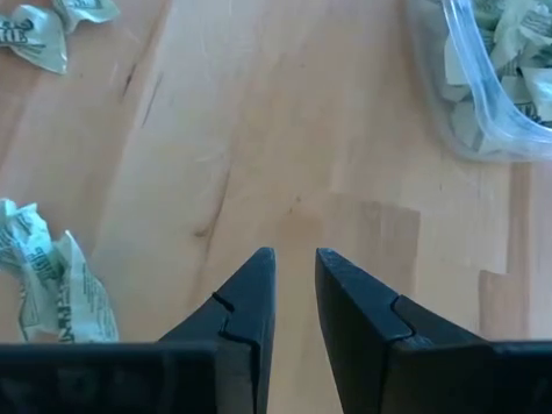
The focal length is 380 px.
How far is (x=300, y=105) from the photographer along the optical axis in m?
0.176

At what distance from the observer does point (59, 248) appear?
5.28 inches

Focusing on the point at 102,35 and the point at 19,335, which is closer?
the point at 19,335

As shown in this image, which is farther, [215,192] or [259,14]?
[259,14]

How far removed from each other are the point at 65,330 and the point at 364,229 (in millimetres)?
122

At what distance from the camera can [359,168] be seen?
0.173 metres

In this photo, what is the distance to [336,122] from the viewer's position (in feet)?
0.579

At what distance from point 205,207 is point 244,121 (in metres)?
0.043

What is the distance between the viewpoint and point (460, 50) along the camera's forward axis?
145mm

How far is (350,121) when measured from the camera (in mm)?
178

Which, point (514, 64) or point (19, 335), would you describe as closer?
point (19, 335)

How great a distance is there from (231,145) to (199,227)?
3.9 cm

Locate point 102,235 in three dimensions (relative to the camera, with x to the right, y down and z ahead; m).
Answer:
(-0.069, 0.011, 0.149)

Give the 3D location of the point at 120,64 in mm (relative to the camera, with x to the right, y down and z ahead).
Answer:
(-70, -64, 166)

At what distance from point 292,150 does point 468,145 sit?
0.082m

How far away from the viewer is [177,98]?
0.548ft

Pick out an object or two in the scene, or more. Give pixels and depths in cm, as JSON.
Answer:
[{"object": "crumpled packet", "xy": [37, 270], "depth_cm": 13.0}]

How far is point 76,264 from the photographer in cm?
12.8
